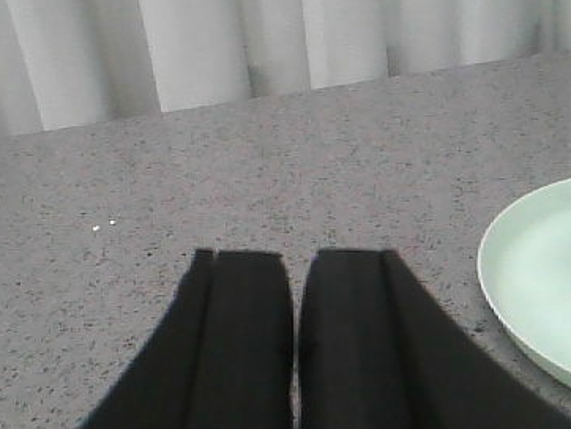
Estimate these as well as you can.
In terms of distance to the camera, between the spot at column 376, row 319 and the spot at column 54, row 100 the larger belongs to the spot at column 54, row 100.
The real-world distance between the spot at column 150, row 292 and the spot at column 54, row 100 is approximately 29 cm.
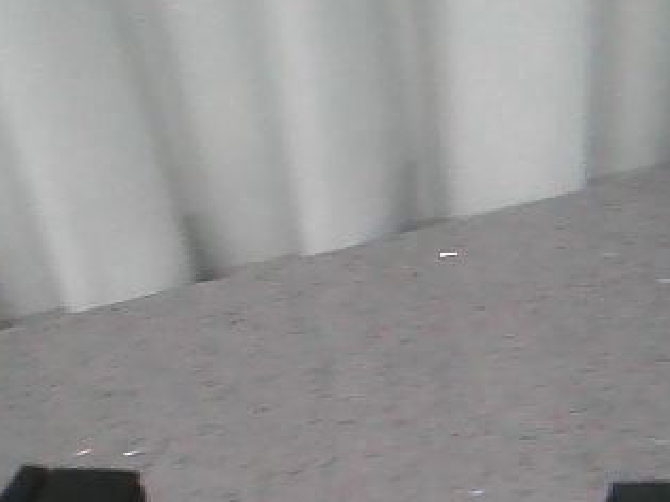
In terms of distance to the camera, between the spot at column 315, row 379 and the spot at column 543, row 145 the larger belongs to the spot at column 543, row 145.
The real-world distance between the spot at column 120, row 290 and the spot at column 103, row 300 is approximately 1 cm.
